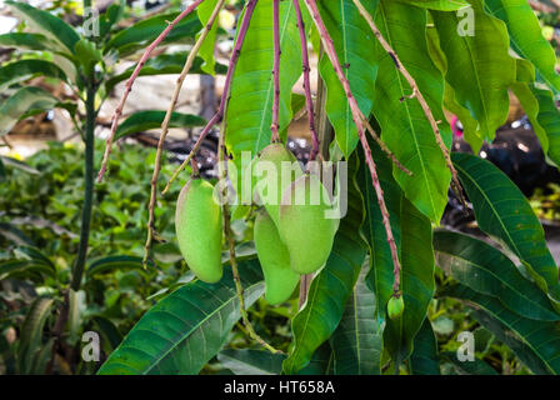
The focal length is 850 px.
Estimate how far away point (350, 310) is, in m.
1.09
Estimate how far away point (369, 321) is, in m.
1.07
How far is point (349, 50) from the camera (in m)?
0.85
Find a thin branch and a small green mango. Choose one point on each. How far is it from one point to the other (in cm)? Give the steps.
Thin branch: pixel (233, 253), depth ≈ 73.8 cm
Small green mango: pixel (200, 230), depth ≈ 70.3 cm
Difference in the image plane ≈ 3.2 cm
Depth difference = 73.8 - 70.3 = 3.5 cm
Distance = √(difference in the image plane² + depth difference²) = √(3.2² + 3.5²) = 4.7 cm
